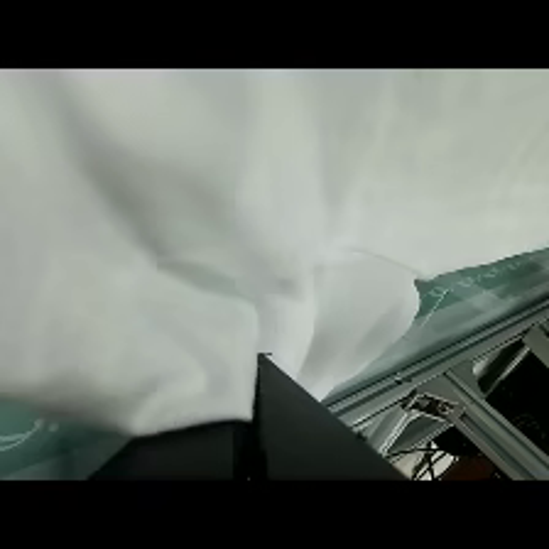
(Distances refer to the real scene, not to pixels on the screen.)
Q1. How far is the point at (530, 285) located from the point at (530, 275)?
A1. That's roughly 25mm.

Q2. Give me the depth of the point at (530, 275).
A2. The camera is 453mm from the point at (530, 275).

Q3. How far off is the point at (530, 285) from whoever took this picture?
A3. That's 475mm.

